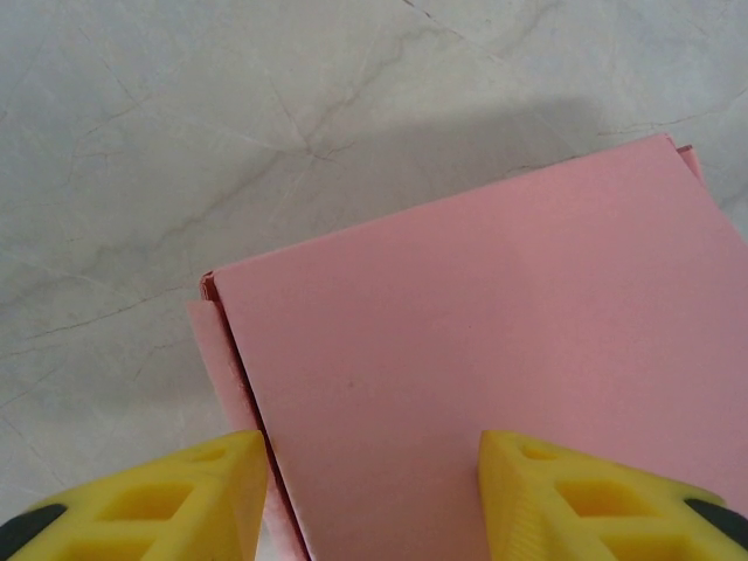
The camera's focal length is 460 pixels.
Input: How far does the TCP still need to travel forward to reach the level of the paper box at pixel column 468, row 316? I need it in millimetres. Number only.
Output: 27
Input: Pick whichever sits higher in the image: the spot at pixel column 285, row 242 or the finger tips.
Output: the spot at pixel column 285, row 242
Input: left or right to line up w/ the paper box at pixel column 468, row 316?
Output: right
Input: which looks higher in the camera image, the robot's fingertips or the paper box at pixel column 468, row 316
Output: the paper box at pixel column 468, row 316
